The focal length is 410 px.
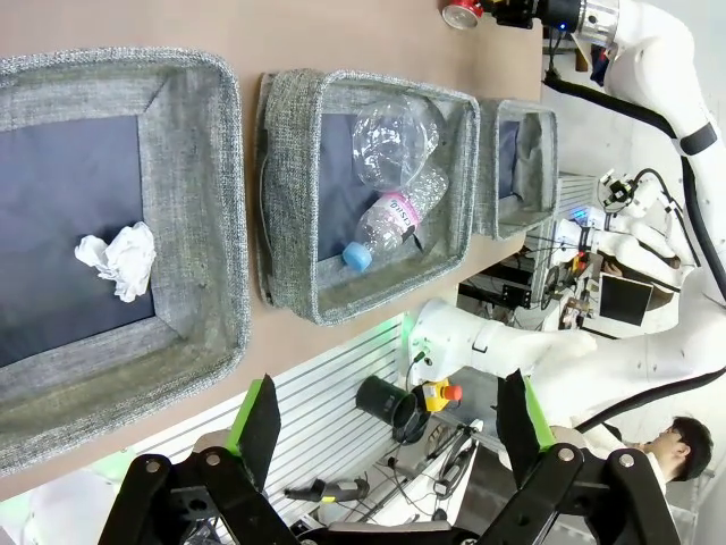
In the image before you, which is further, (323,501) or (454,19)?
(323,501)

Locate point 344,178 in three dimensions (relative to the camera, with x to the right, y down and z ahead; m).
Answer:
(-0.025, -0.107, 0.434)

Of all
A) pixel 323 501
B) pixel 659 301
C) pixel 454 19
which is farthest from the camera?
pixel 659 301

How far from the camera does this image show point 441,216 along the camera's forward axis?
549 millimetres

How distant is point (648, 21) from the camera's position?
1.228 feet

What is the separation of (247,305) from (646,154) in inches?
131.78

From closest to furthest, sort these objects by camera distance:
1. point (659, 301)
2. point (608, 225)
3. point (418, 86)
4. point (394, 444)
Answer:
1. point (418, 86)
2. point (394, 444)
3. point (608, 225)
4. point (659, 301)

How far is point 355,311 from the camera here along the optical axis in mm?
396

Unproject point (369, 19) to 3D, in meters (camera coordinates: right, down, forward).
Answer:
(0.002, -0.290, 0.400)

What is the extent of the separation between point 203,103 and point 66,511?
47.4 centimetres

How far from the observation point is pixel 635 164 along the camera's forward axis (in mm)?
2649

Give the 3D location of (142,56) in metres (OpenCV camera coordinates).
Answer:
(-0.121, -0.120, 0.177)

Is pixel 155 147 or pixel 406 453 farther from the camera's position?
pixel 406 453

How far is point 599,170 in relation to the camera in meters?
2.848

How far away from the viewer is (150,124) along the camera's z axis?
0.259 meters

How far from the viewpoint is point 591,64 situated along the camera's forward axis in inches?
71.42

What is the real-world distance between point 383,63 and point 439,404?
0.811 metres

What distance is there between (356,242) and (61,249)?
0.313m

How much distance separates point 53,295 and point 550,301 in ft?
6.626

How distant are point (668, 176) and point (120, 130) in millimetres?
3424

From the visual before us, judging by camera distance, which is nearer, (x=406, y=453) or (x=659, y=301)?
(x=406, y=453)

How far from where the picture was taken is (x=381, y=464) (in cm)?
101.6

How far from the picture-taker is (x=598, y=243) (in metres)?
1.636
